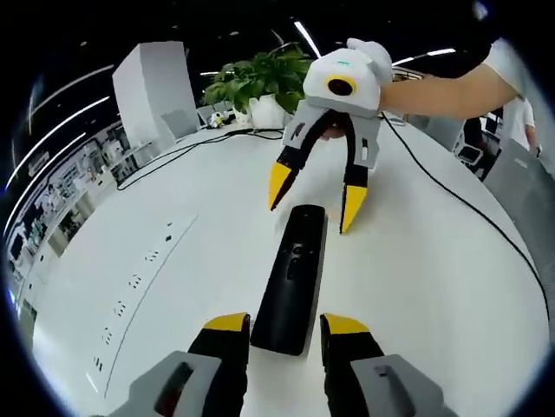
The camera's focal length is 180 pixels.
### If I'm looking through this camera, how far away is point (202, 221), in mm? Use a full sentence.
From the viewpoint of this photo, point (202, 221) is 236 mm away.

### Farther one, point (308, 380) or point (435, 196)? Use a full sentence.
Depth comparison of point (308, 380) and point (435, 196): the farther is point (435, 196).

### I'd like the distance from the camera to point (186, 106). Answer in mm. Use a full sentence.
As far as I can tell, point (186, 106) is 2401 mm from the camera.

